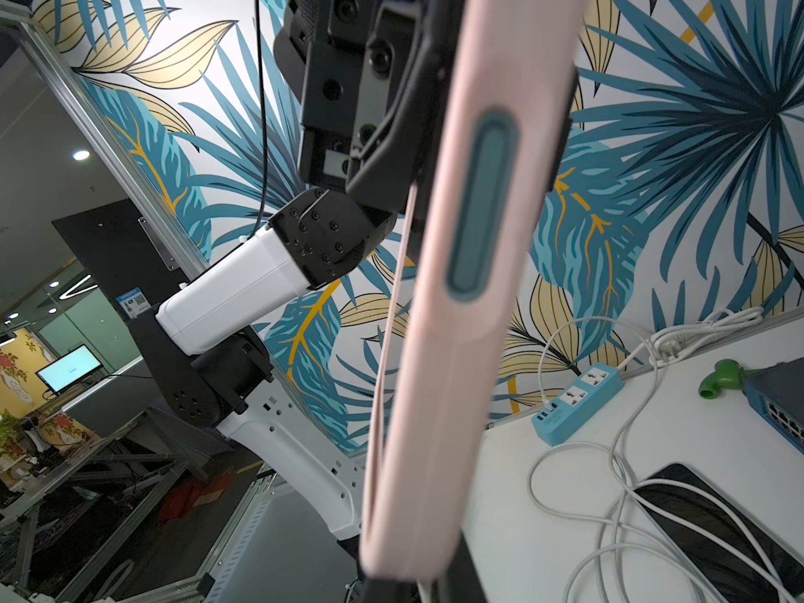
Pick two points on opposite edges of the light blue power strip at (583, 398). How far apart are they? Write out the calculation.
True span ≈ 16.5 cm
Edges: (539, 437), (617, 369)
Span in pixels = √((617 − 539)² + (437 − 369)²) = 103 px
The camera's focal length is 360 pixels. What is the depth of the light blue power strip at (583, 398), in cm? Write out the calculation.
Distance from the camera = focal length × true span / span in pixels = 360 × 16.5 / 103 = 57.7 cm
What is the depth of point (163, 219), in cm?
65.6
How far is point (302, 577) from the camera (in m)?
0.604
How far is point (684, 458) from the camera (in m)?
0.446
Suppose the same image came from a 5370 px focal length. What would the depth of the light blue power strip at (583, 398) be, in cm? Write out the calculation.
Distance from the camera = focal length × true span / span in pixels = 5370 × 16.5 / 103 = 860.2 cm
